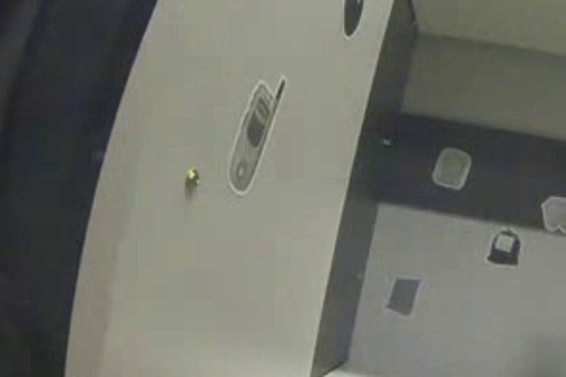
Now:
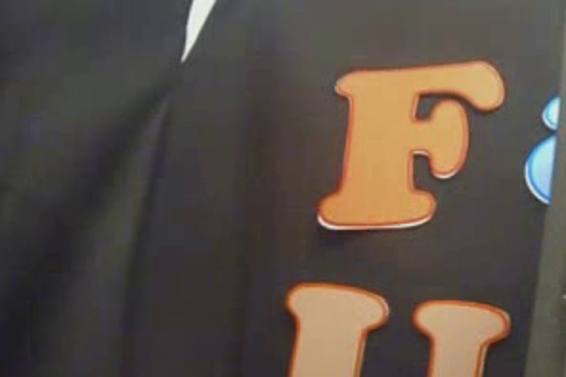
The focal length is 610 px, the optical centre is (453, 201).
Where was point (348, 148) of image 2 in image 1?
hidden
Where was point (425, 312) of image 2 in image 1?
hidden
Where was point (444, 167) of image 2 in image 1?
hidden
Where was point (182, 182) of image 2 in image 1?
[63, 32]
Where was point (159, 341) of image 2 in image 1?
[29, 177]
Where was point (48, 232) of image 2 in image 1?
out of view
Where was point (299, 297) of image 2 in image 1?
hidden
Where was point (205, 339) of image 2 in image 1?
[69, 176]
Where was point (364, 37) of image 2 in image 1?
out of view
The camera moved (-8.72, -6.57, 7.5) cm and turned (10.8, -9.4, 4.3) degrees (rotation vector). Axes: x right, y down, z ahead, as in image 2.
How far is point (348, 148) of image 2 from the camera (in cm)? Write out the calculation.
In image 1: hidden, so can't triangulate
Depth by eye: about 85.3 cm
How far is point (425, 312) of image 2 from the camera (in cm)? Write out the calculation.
In image 1: hidden, so can't triangulate
Depth by eye: about 75.9 cm
